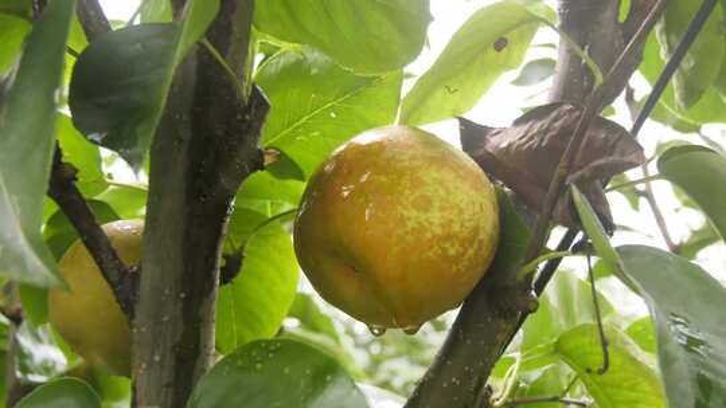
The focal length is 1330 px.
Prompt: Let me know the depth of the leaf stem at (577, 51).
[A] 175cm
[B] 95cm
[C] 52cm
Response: [C]

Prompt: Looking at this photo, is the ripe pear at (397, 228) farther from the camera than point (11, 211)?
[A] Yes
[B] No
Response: [A]

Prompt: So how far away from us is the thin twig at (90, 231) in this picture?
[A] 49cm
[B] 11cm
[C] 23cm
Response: [A]

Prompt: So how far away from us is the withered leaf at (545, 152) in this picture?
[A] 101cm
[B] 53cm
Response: [B]

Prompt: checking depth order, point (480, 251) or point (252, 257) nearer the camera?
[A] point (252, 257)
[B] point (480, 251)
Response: [B]

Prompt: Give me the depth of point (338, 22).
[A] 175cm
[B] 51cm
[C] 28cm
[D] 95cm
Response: [B]

